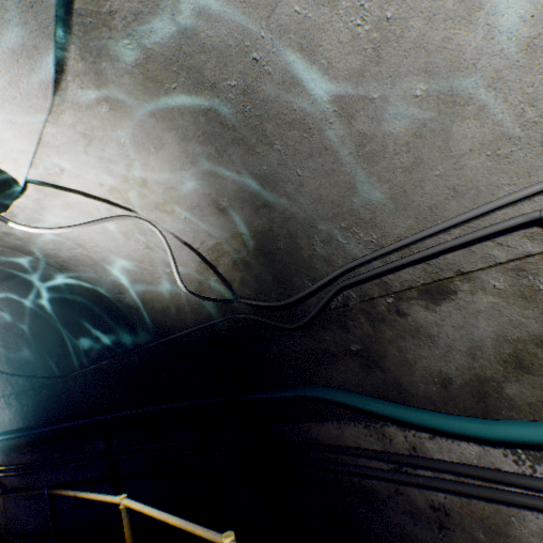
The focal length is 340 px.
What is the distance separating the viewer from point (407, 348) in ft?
7.66

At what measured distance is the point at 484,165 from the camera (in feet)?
5.39

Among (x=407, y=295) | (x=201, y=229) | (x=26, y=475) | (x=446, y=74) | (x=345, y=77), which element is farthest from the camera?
(x=26, y=475)

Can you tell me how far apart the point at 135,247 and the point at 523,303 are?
318cm

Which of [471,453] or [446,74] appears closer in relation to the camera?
[446,74]

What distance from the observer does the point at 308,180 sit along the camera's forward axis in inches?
87.6

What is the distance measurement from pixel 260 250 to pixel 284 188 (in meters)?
0.66

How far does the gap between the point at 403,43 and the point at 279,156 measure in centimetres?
90

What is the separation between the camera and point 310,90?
178 centimetres

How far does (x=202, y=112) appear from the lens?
207 centimetres

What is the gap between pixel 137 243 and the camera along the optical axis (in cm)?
341

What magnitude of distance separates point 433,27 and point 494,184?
29.0 inches

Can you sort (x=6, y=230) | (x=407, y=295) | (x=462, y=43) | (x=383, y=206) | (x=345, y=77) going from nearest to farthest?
(x=462, y=43) < (x=345, y=77) < (x=383, y=206) < (x=407, y=295) < (x=6, y=230)

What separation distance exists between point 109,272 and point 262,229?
7.07 feet

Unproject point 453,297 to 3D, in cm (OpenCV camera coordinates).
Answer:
(103, 15, 202)

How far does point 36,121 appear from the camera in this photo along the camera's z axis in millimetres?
1995

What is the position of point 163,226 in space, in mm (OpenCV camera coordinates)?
(-1009, -420, 3104)

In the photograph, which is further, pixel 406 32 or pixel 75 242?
pixel 75 242

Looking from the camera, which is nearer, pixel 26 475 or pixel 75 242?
pixel 75 242

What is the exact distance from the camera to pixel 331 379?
2.86 meters

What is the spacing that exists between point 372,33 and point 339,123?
0.44 m

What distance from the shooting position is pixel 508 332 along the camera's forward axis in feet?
6.08

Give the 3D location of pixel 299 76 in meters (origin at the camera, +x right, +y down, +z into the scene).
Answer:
(0.14, -0.99, 1.74)
